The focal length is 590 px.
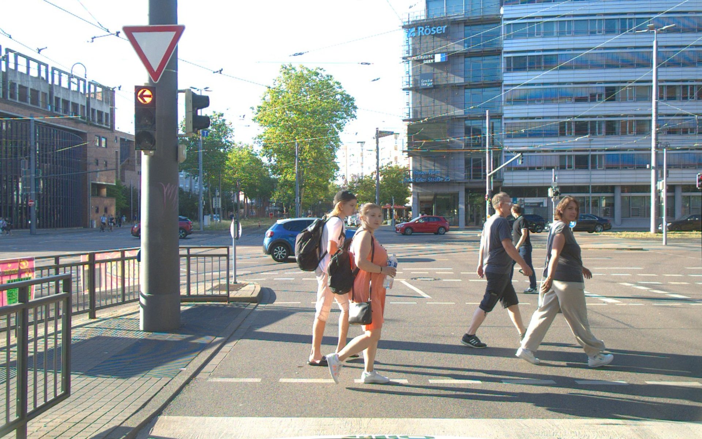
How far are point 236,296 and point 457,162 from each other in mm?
54899

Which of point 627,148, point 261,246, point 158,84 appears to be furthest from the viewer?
point 627,148

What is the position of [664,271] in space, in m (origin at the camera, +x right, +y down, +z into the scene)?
(8.81, 1.51, 16.91)

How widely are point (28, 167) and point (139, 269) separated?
194 feet

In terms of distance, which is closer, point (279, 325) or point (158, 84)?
point (158, 84)

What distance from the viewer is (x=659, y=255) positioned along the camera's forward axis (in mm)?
22431

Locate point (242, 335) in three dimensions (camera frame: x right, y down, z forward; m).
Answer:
(-1.51, 1.51, 7.82)

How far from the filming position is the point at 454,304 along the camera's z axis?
10561mm

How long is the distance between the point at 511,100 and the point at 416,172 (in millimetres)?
12157

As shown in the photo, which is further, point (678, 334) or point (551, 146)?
point (551, 146)

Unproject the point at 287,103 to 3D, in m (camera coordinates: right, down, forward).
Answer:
(-7.65, -11.89, 65.69)

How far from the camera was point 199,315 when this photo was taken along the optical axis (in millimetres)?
9017

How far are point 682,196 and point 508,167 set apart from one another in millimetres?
17845

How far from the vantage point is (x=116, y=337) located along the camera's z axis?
7591mm

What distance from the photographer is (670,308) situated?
10283mm

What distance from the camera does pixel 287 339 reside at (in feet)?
24.6

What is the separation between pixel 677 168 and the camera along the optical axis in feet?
195

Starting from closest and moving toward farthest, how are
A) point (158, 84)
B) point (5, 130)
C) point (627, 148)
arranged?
point (158, 84), point (627, 148), point (5, 130)

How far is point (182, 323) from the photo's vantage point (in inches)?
330

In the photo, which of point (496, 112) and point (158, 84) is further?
point (496, 112)

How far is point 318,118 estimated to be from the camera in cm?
6795

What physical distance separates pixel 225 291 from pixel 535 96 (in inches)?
2170

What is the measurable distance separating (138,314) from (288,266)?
31.9 feet
